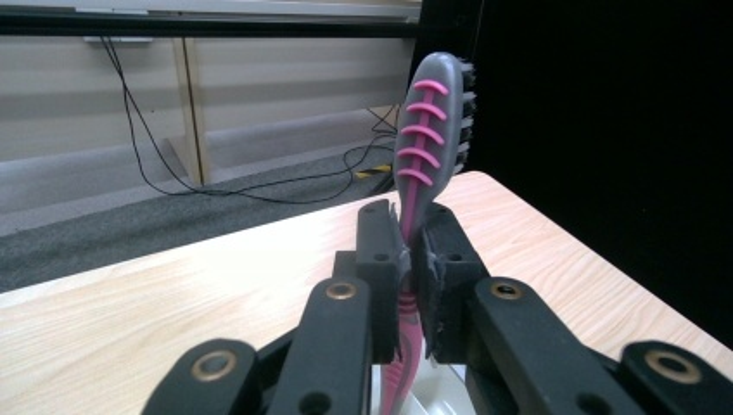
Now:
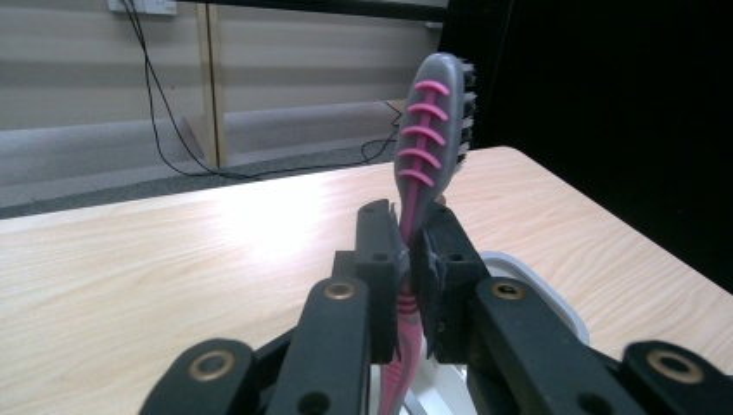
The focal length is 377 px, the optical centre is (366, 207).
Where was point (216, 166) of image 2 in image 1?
[200, 184]
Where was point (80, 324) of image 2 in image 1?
[93, 390]
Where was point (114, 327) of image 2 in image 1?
[125, 390]
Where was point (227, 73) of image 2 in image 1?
[206, 93]
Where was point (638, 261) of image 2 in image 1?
[593, 282]
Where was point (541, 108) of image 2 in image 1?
[513, 117]
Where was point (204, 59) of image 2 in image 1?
[182, 81]
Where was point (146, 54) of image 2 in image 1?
[123, 80]
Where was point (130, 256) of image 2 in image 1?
[132, 318]
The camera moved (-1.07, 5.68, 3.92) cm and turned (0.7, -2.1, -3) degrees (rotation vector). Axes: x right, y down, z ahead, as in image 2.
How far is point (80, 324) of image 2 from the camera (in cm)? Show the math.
In image 1: (93, 390)
Lens distortion: small
With the camera's turn undone = (93, 390) rotated by (-0.7, 2.1, 3) degrees = (103, 377)
Parallax in y = 377 - 324 = 53 px
Pixels from centre = 377 - 207 = 170 px
Depth = (focal length × move down - pixels from centre × move ahead) / parallax = (377 × 5.68 - 170 × 3.92) / 53 = (2141.36 - 666.4) / 53 = 1474.96 / 53 = 27.8 cm
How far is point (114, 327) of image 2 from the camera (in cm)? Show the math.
In image 1: (125, 390)
Lens distortion: small
With the camera's turn undone = (125, 390) rotated by (-0.7, 2.1, 3) degrees = (134, 379)
Parallax in y = 379 - 327 = 52 px
Pixels from centre = 379 - 207 = 172 px
Depth = (focal length × move down - pixels from centre × move ahead) / parallax = (377 × 5.68 - 172 × 3.92) / 52 = (2141.36 - 674.24) / 52 = 1467.12 / 52 = 28.2 cm
